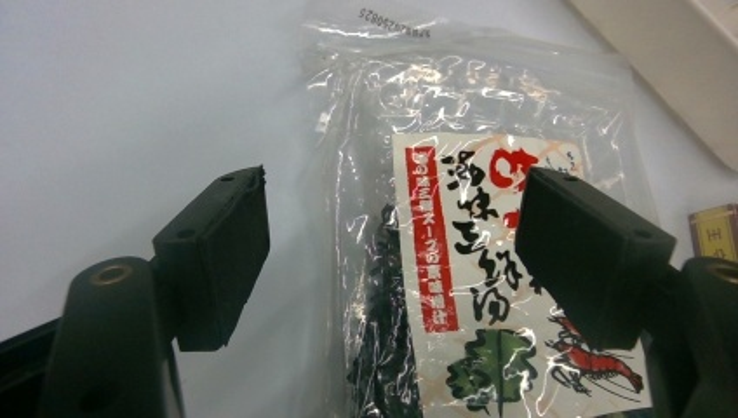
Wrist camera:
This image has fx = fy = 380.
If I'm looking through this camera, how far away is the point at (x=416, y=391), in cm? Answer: 13.5 centimetres
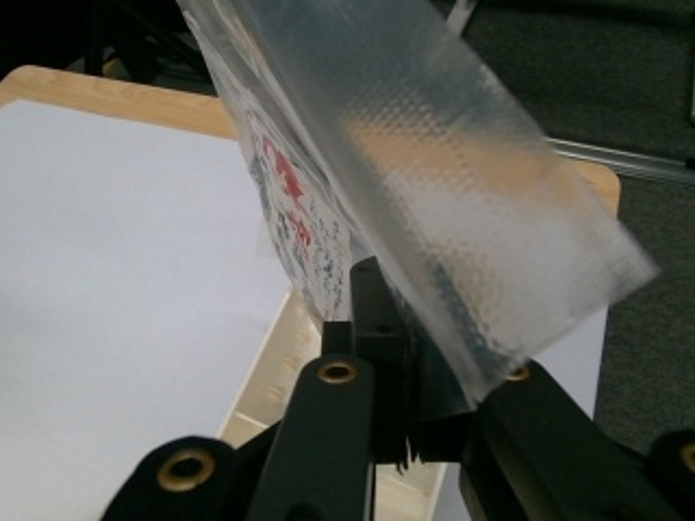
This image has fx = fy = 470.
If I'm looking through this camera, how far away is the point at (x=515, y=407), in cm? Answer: 6.5 centimetres
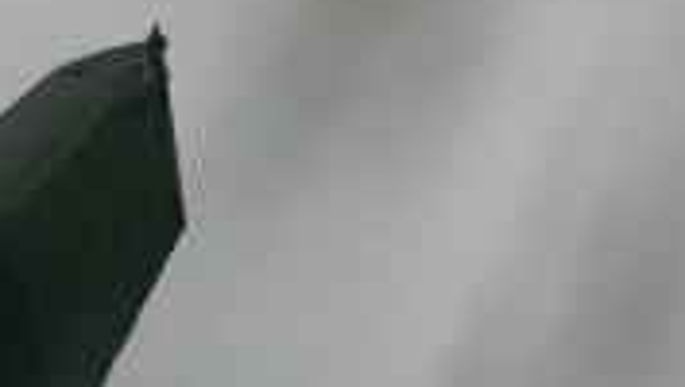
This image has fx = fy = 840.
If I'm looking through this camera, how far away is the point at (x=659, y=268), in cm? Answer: 18.7 centimetres
